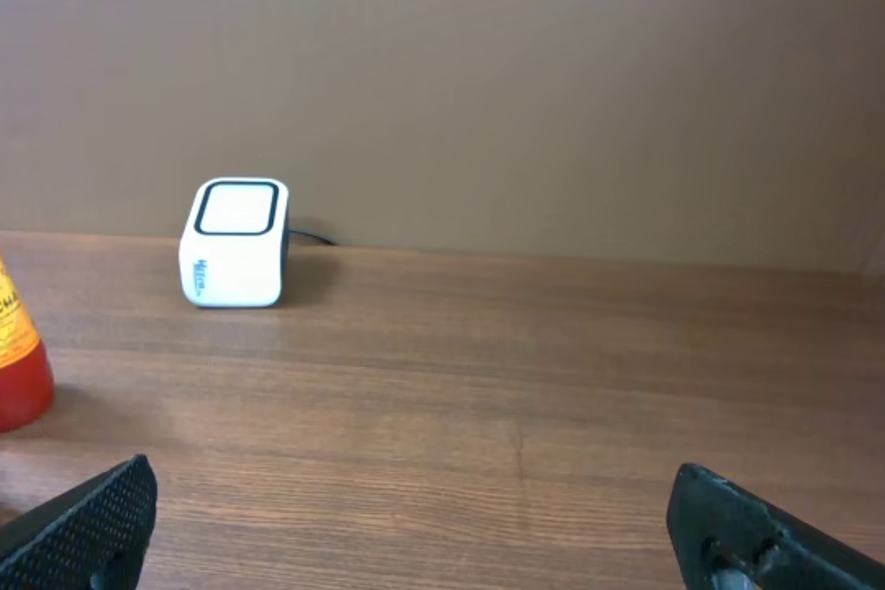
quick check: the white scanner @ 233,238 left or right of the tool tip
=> Left!
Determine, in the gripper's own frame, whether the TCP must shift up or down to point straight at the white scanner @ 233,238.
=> It's down.
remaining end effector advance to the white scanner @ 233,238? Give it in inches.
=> 15.1 in or so.
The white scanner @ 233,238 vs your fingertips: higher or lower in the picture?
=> In the picture, the white scanner @ 233,238 appears higher than the fingertips.
